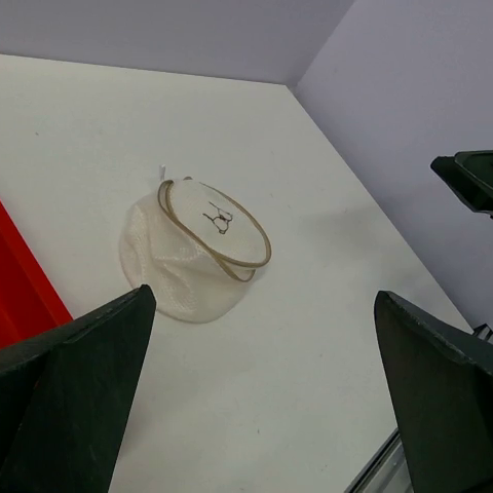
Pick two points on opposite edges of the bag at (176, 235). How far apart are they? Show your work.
Actual span ≈ 18.1 cm
Opposite edges: (139, 201), (241, 296)
Apparent span = √((241 - 139)² + (296 - 201)²) = 139 px
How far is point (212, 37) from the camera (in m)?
0.721
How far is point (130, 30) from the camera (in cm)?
61.7
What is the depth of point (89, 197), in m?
0.482
